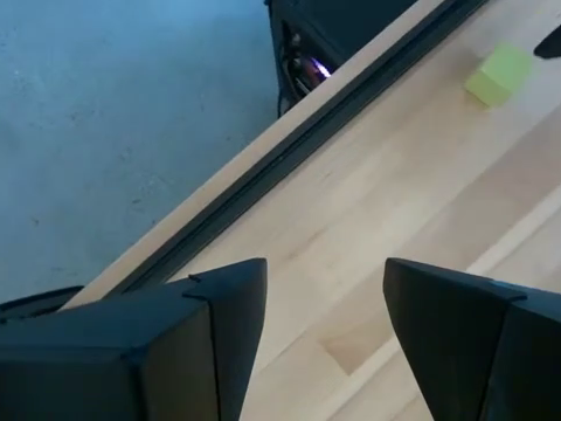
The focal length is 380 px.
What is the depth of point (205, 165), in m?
1.151
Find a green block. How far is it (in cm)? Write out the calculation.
Position in the image: (494, 82)
Edge pixels: (486, 60), (517, 89)
Size in pixels = sqrt((517 - 486)^2 + (89 - 60)^2) = 42 px
Real size: about 3.1 cm
Distance from the camera = focal length * real size / size in pixels = 380 * 3.1 / 42 = 28.0 cm
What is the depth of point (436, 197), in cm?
30.1
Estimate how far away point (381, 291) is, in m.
0.294
